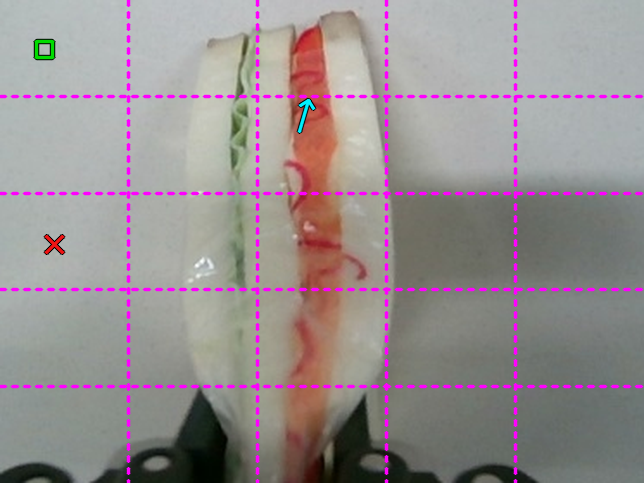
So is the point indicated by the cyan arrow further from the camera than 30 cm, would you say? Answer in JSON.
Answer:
{"answer": false}
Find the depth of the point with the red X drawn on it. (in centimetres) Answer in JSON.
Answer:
{"answer_cm": 22.6}
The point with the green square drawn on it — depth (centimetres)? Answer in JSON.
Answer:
{"answer_cm": 21.1}
